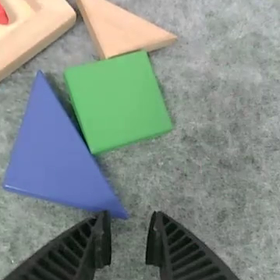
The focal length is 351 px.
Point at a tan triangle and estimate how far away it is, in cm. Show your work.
Pixel: (118, 30)
Edges: (101, 58), (127, 10)
Size in the image = √((127 − 101)² + (58 − 10)²) = 55 px
Actual size ≈ 2.4 cm
Distance from the camera = focal length × actual size / size in the image = 351 × 2.4 / 55 = 15.3 cm
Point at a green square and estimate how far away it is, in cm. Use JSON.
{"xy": [116, 98], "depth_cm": 14.3}
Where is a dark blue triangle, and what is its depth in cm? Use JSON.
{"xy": [53, 159], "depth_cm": 13.5}
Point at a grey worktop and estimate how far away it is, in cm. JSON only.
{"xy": [270, 135], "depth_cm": 16.8}
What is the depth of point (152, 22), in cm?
16.0
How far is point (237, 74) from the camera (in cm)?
16.7
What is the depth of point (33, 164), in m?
0.133
